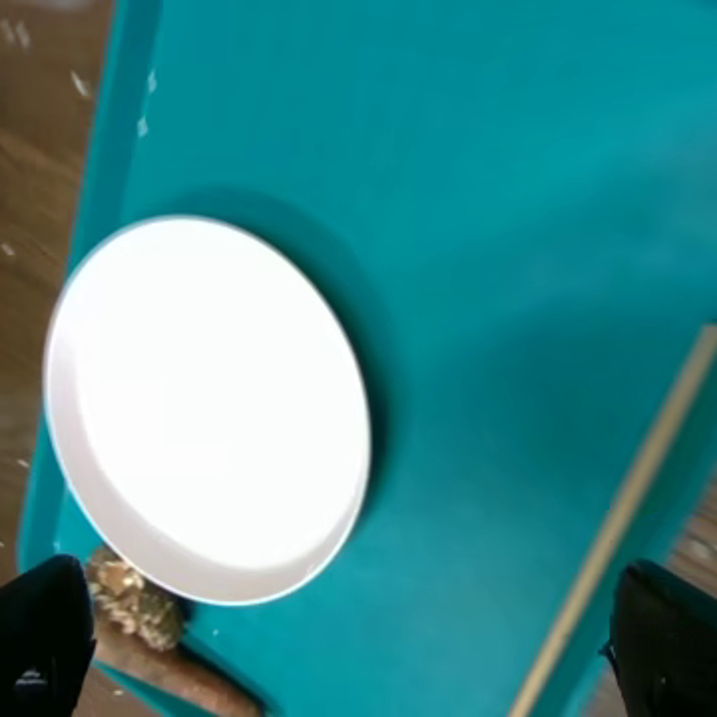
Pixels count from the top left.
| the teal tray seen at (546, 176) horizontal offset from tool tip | Right: 77 mm |
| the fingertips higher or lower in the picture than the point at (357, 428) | Lower |
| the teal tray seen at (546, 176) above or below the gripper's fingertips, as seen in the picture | Above |
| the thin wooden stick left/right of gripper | Right |
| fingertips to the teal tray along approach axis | 190 mm |
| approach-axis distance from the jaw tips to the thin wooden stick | 142 mm |
